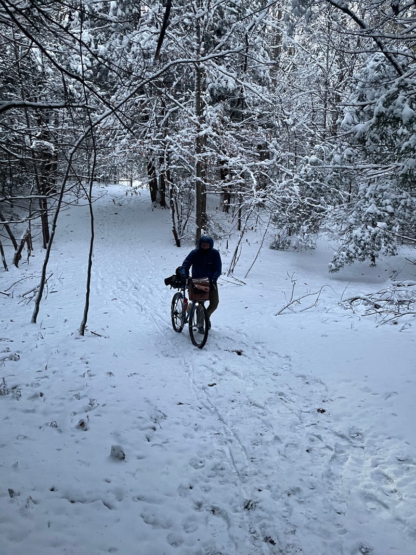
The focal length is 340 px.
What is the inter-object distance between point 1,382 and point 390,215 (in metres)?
13.4

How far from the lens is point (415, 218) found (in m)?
13.2

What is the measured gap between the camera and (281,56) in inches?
807

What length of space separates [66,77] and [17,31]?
267 inches

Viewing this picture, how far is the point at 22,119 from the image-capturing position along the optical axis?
431 inches

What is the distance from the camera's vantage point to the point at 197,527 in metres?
2.87

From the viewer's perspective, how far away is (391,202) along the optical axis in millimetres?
12867

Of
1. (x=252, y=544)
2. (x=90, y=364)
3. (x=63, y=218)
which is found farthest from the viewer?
(x=63, y=218)

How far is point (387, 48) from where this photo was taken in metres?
5.75

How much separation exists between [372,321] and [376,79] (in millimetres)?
5307

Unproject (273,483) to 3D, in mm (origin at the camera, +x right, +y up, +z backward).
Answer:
(638, -2020, -3350)

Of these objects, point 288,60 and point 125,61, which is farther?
point 288,60

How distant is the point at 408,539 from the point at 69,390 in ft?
13.6

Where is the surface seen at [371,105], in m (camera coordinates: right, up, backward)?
(3.13, 3.30, -6.55)

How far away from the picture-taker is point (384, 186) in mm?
12773

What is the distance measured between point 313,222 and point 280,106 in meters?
5.33

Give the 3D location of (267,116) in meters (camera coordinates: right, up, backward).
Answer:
(2.64, 7.20, -15.34)

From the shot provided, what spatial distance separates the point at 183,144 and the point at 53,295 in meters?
8.20

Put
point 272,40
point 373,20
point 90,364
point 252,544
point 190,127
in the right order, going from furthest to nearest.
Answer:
point 272,40 → point 190,127 → point 373,20 → point 90,364 → point 252,544

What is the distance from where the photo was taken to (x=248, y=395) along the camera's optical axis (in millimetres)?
4930

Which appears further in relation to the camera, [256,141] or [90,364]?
[256,141]

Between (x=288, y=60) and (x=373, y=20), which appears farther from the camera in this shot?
(x=288, y=60)

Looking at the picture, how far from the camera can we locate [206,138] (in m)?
14.2
